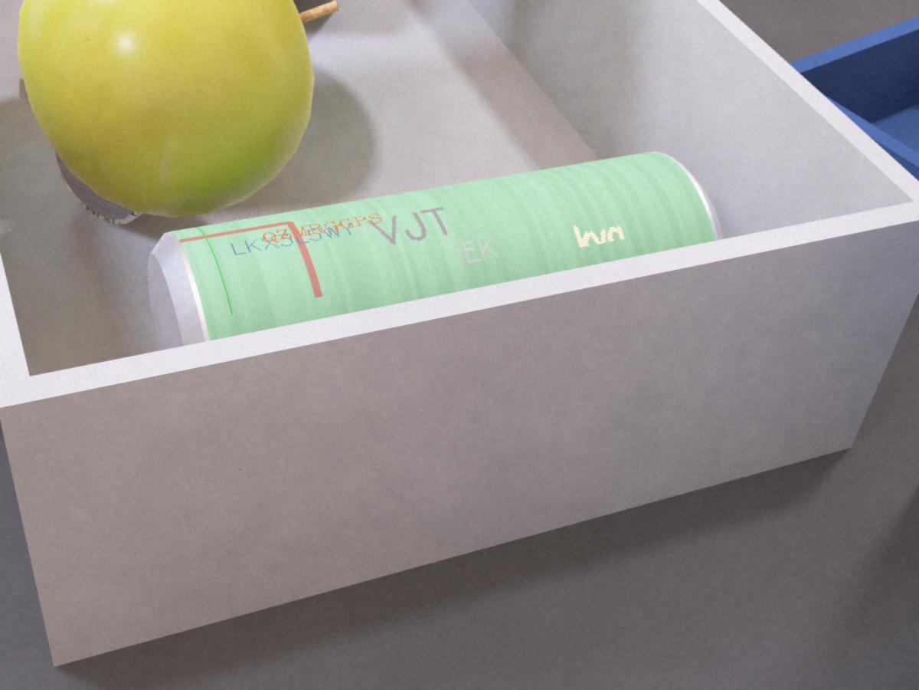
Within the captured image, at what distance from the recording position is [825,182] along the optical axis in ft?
1.00

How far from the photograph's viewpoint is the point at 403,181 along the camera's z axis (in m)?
0.39

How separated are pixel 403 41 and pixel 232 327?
0.22 m

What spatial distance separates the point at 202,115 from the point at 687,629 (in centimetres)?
15.7

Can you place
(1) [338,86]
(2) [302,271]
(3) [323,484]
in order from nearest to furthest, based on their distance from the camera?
(3) [323,484], (2) [302,271], (1) [338,86]

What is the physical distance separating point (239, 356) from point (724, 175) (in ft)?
0.56

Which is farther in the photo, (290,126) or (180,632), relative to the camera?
(290,126)

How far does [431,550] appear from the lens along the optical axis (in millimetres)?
283

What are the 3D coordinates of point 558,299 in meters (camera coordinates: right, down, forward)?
(0.019, -0.009, 0.244)

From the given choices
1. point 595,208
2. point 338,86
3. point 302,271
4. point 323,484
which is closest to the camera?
point 323,484

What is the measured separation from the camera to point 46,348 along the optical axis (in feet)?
1.06

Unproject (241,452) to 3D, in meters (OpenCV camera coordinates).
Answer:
(-0.041, 0.020, 0.238)

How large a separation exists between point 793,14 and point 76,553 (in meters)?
0.38

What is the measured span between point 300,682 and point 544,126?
223mm

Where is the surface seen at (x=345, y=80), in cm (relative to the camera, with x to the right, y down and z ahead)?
(-3.9, -9.0, 43.1)

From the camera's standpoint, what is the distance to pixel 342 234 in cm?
28.1

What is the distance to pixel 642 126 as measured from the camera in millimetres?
380

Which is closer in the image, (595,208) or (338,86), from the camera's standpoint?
(595,208)

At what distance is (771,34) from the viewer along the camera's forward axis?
0.49 metres

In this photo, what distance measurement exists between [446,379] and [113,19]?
0.11 metres

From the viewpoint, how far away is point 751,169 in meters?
0.33

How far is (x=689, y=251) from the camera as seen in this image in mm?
257
